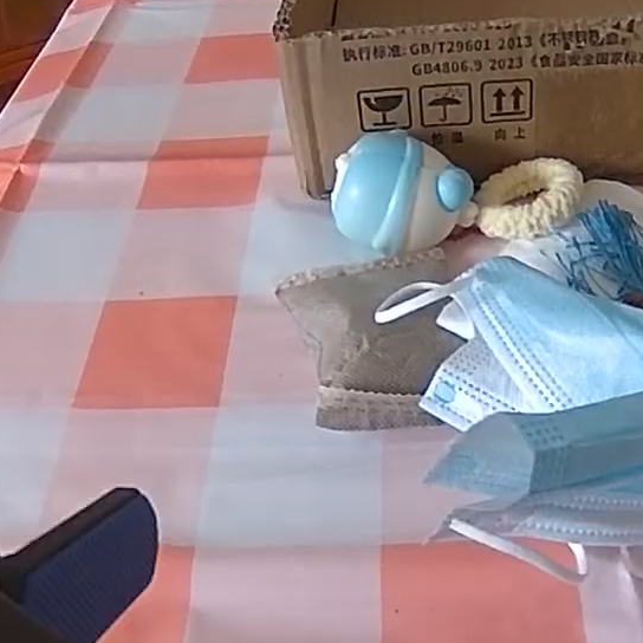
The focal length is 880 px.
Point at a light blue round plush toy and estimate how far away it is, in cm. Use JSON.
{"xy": [398, 196], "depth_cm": 31.0}
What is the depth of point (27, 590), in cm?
9.2
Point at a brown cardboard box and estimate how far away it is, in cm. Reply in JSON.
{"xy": [609, 20], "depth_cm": 31.6}
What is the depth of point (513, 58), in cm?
32.4
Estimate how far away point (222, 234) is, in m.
0.351
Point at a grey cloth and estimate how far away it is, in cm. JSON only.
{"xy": [372, 368], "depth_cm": 26.9}
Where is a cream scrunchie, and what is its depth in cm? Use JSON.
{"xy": [530, 196], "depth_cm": 34.9}
